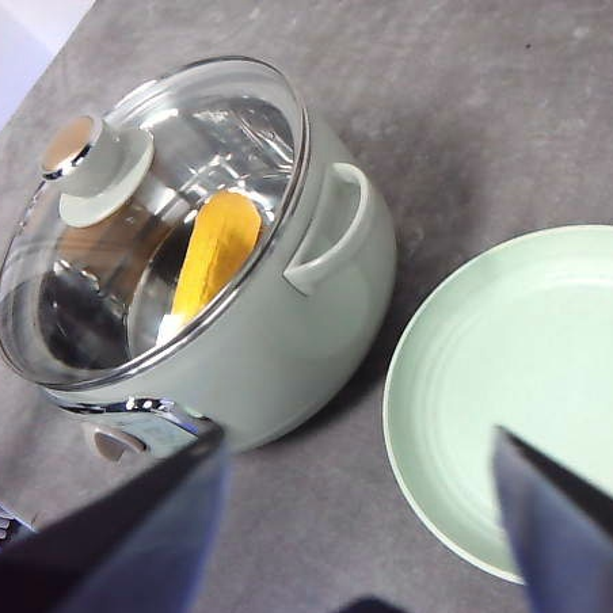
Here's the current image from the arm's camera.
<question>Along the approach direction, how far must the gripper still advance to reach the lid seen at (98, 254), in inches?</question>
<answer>~13.0 inches.</answer>
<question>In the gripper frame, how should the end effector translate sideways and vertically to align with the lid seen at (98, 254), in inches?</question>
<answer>Left: 7.7 inches, then down: 1.8 inches.</answer>
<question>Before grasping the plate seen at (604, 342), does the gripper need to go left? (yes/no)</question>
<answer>No.</answer>
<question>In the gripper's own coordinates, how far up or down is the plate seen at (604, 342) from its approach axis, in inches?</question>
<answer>Down: 2.4 inches.</answer>
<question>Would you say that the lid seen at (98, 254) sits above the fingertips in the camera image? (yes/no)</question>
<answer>Yes.</answer>
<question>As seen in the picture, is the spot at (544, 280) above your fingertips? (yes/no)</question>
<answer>Yes.</answer>
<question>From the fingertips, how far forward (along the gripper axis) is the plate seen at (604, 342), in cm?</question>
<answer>~20.1 centimeters.</answer>
